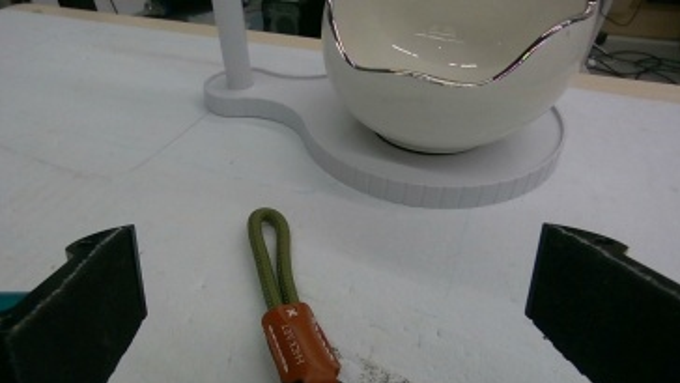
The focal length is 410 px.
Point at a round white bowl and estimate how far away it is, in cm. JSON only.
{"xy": [453, 70], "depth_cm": 25.9}
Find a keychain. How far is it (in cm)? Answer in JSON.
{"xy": [303, 355], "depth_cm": 14.8}
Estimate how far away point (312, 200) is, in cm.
23.4
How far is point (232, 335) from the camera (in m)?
0.174
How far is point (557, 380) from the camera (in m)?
0.151
